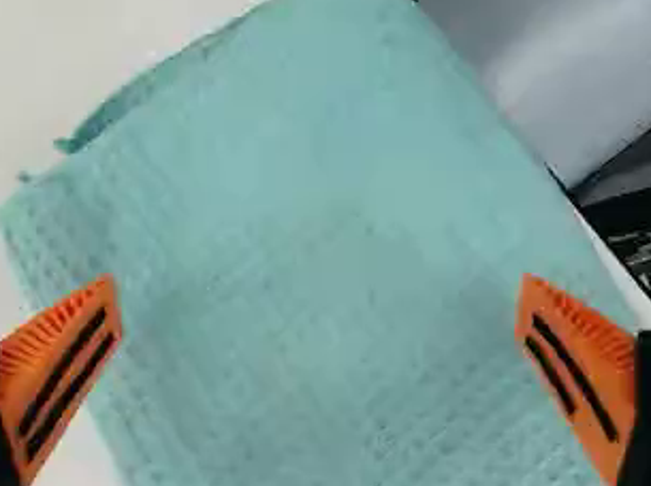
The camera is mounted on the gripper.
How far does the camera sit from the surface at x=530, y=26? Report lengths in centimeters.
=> Around 100.0 cm.
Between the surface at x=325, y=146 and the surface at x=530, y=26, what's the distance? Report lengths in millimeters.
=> 990 mm
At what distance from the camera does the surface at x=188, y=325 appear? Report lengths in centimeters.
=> It's roughly 19.7 cm from the lens.
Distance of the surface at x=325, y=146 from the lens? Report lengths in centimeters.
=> Around 19.8 cm.
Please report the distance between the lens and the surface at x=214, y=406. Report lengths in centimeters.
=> I'd estimate 19.5 cm.
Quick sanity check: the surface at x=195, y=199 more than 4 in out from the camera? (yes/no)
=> yes
